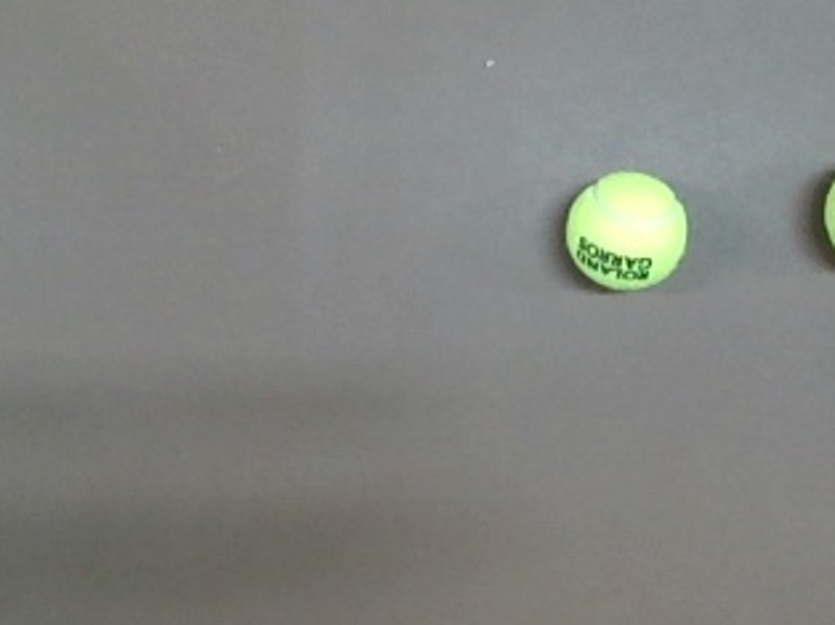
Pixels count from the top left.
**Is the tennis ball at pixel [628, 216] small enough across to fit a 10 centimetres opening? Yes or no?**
yes

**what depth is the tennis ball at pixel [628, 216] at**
0.567 metres

